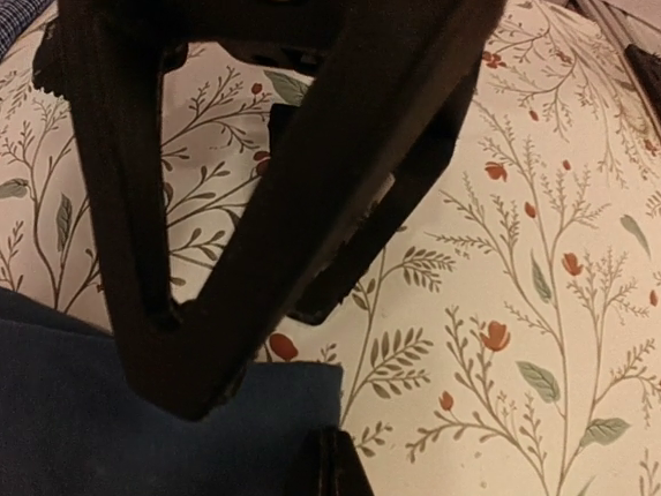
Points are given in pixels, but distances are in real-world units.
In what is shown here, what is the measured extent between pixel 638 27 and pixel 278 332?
19.81 inches

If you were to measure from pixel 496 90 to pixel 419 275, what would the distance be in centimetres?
13.4

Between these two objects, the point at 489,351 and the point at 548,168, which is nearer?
the point at 489,351

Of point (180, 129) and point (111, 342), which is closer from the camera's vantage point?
point (111, 342)

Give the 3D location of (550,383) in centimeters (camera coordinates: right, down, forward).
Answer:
(8.6, 5.3, 13.2)

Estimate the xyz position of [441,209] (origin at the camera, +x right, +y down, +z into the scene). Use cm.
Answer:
(4.7, -1.6, 16.2)

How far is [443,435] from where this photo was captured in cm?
12.1

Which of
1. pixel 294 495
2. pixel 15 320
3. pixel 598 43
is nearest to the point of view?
pixel 294 495

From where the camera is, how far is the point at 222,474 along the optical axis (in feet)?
0.35

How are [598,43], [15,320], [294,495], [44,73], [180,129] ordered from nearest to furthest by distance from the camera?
1. [294,495]
2. [44,73]
3. [15,320]
4. [180,129]
5. [598,43]

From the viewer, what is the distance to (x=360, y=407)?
12.4 cm

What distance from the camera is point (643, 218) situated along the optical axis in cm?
17.5

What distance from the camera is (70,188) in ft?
0.50

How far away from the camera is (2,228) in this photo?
0.458 ft

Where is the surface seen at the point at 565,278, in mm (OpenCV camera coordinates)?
(104, 14, 153)

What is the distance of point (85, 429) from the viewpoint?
10.8 cm

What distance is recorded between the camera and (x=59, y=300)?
129mm

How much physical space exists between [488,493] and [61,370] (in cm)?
15.8

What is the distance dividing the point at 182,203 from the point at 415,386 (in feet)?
0.38

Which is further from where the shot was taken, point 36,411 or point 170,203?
point 170,203

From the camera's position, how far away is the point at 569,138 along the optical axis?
194mm

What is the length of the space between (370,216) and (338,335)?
43 mm

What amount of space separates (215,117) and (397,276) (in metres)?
0.11
